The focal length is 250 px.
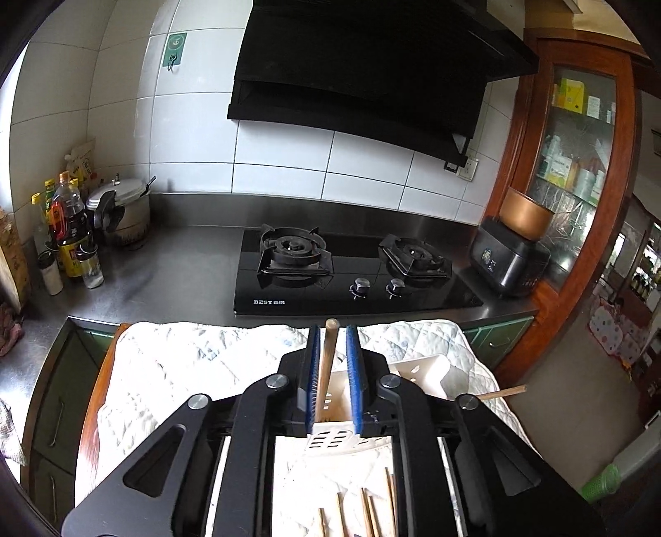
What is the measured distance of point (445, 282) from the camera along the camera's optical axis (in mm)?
820

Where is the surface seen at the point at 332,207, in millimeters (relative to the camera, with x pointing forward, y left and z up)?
(936, 3, 226)

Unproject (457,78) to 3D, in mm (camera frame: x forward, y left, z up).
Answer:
(661, -459, 697)

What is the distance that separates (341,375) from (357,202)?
807 millimetres

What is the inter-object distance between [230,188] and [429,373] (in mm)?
836

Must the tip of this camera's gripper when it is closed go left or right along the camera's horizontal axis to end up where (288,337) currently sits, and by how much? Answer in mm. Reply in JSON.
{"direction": "left", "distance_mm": 83}

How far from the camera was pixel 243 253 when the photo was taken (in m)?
0.729

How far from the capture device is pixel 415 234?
1.085 metres

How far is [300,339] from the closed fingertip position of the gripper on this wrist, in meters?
0.356

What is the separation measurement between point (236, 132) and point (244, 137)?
3.2 cm

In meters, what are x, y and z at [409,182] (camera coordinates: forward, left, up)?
(0.974, -0.312, 0.348)

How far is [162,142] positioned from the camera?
66.0 centimetres

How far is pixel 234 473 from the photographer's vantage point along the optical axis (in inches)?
1.52

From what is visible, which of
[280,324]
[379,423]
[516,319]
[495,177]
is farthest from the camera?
[495,177]

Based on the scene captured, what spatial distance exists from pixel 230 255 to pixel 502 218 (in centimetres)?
98.1

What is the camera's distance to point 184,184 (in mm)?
768

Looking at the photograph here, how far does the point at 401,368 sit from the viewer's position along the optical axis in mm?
288

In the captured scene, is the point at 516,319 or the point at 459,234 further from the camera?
the point at 459,234

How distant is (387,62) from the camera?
0.608 meters

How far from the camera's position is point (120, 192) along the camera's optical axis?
1.755 ft

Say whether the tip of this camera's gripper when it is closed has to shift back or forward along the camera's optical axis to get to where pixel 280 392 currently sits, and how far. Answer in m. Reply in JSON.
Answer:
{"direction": "back", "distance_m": 0.061}

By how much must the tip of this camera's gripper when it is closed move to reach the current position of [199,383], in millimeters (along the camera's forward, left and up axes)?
(202, 212, -150)

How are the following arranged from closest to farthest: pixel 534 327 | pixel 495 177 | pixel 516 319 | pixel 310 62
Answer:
pixel 310 62 < pixel 516 319 < pixel 534 327 < pixel 495 177

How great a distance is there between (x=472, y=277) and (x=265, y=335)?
2.675ft

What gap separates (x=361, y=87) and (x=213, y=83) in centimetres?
48.5

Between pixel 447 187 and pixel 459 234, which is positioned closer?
pixel 447 187
